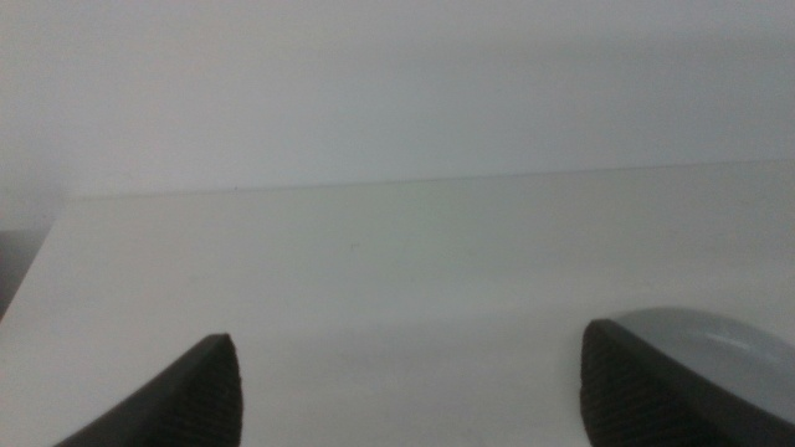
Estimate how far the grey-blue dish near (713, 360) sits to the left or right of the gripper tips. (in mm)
right 233
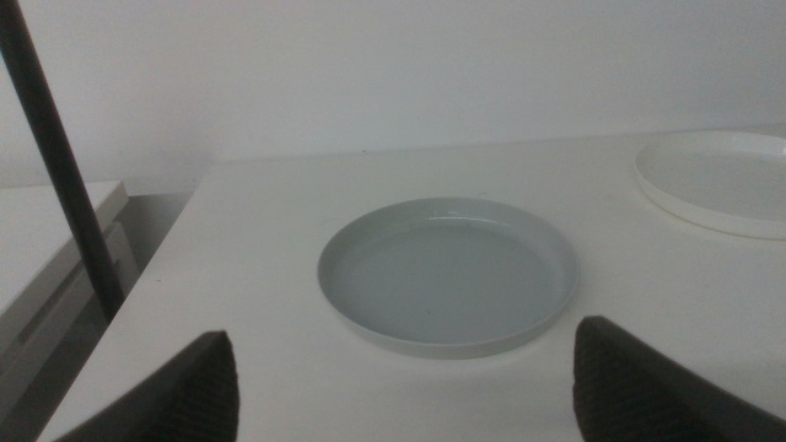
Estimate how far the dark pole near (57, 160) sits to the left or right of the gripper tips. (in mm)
left 243
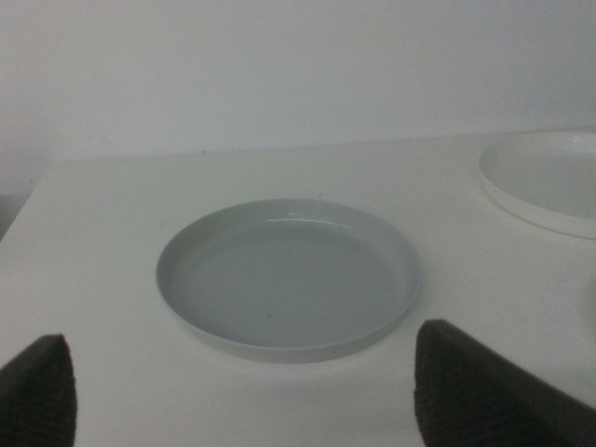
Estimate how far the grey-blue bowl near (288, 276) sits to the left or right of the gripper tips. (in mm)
right 37
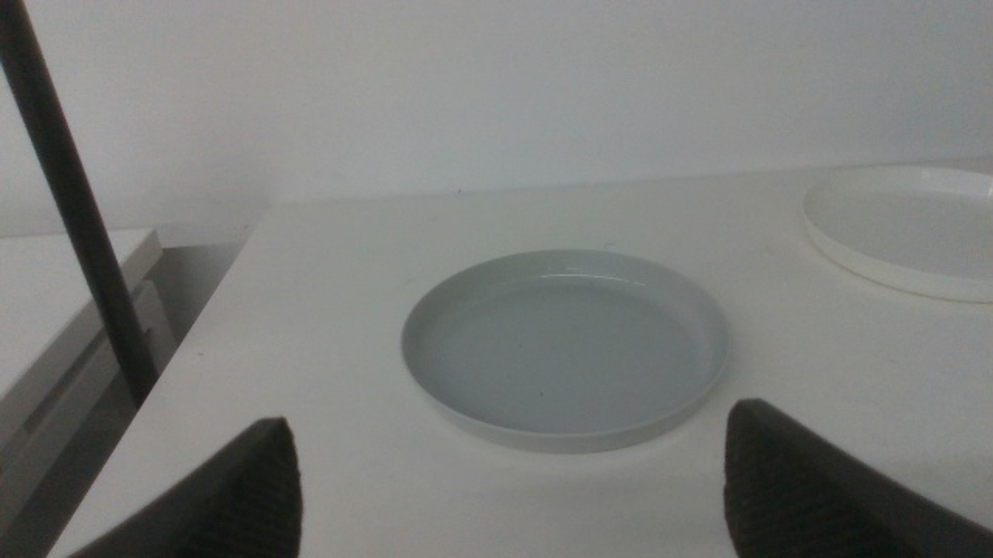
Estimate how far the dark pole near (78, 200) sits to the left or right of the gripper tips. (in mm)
left 240
